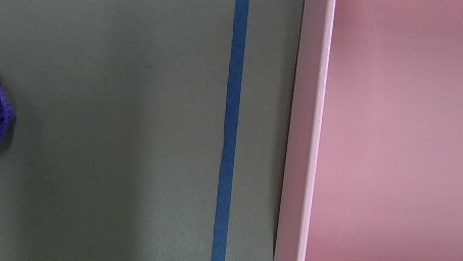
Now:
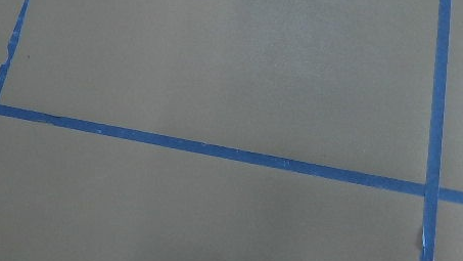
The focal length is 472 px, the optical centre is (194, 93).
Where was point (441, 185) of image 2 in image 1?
out of view
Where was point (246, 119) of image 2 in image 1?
out of view
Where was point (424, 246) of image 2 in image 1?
out of view
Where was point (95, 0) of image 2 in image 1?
out of view
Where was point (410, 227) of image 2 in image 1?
out of view
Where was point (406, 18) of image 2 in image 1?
out of view
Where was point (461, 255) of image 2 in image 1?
out of view
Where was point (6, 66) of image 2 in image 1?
out of view
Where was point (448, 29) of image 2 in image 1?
out of view
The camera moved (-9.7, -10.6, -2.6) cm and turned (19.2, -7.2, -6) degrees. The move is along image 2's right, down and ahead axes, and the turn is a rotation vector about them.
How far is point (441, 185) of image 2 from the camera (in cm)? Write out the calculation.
Match in image 1: out of view, so can't triangulate
Estimated depth ≈ 38.4 cm
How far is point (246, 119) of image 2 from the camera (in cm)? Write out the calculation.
Match in image 1: out of view, so can't triangulate
Estimated depth ≈ 41.9 cm
